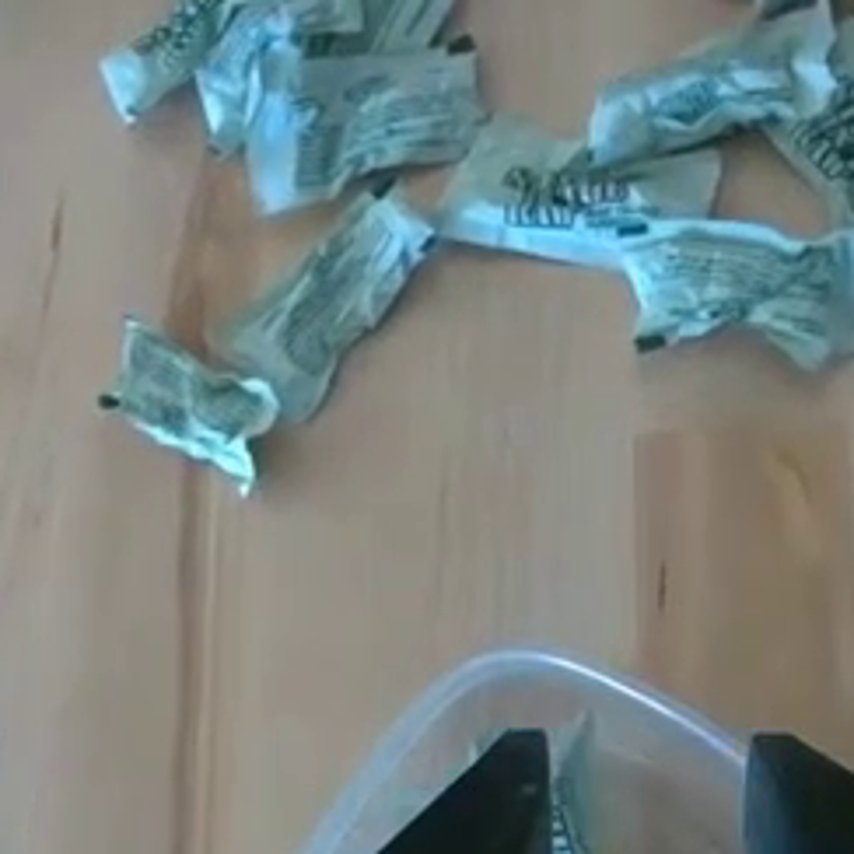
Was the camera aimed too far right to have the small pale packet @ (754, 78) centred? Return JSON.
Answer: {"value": "no"}
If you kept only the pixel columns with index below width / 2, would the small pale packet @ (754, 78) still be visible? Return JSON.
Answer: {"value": "no"}
